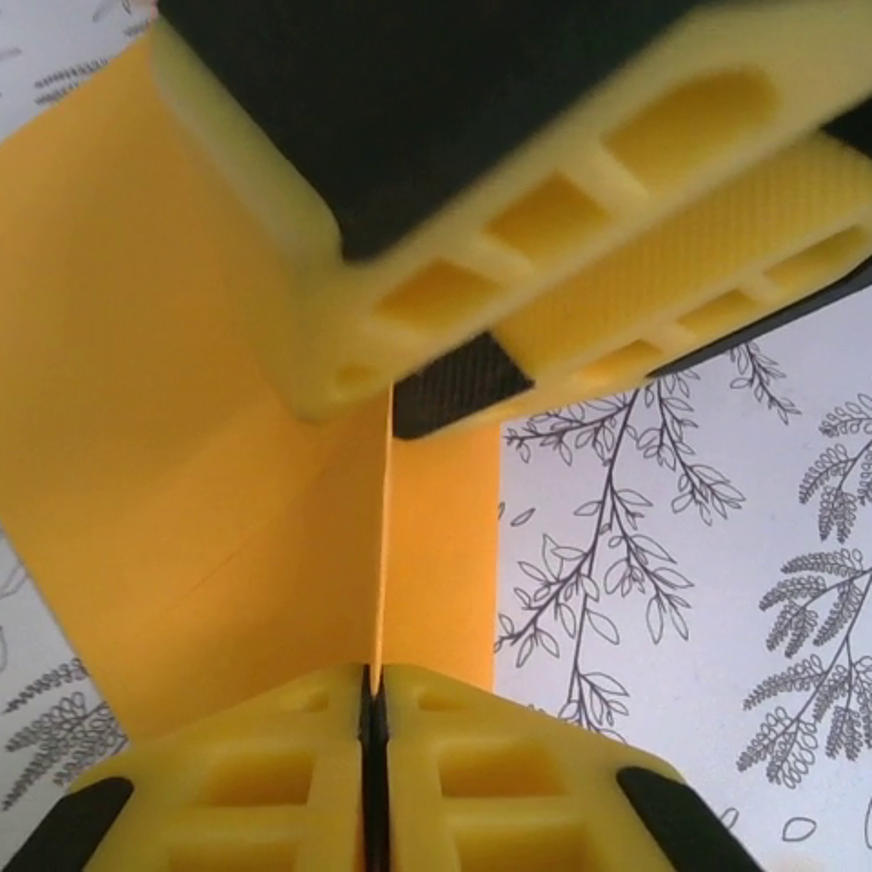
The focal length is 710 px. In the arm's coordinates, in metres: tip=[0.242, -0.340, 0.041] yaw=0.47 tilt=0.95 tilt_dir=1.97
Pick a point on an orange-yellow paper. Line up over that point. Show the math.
Orange-yellow paper: at (195, 527)
Going straight down, the gripper lands at: (359, 719)
Gap right in the image ≈ -0.029 m
Gap up in the image ≈ 0.031 m
Image right, in the arm's axes = (cos(yaw), sin(yaw)) = (cos(0.47), sin(0.47)) = (0.892, 0.453)
Image up, in the arm's axes = (-sin(yaw), cos(yaw)) = (-0.453, 0.892)
Move = gap right × image right + gap up × image up = -0.029 × (0.892, 0.453) + 0.031 × (-0.453, 0.892) = (-0.040, 0.015) m
New position = tip + move = (0.242, -0.340) + (-0.040, 0.015) = (0.202, -0.325) m
Length of the move = √((-0.040)² + 0.015²) = 0.043 m
Lined up before moving (within 0.02 m)? 0.043 ≥ 0.02, so no
